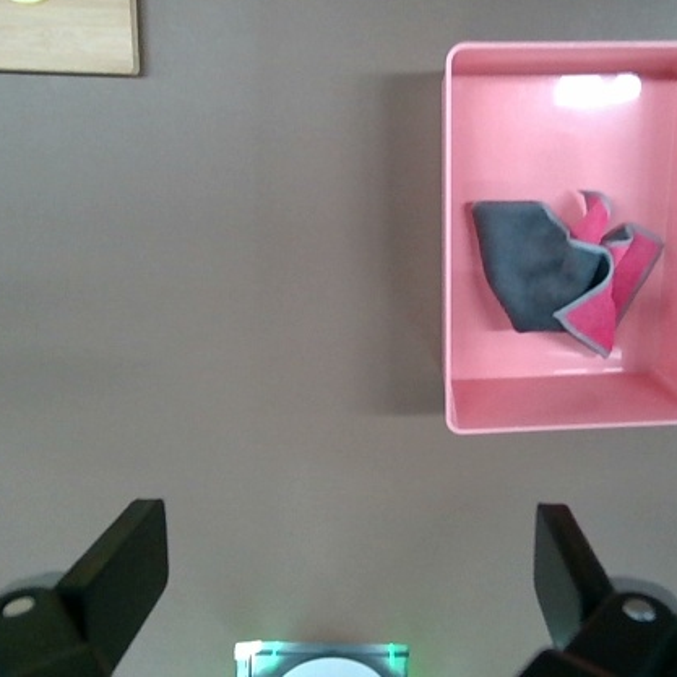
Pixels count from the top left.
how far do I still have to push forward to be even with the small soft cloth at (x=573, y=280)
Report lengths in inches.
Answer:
16.0in
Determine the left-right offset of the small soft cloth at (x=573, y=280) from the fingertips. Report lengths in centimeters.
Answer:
17.3cm right
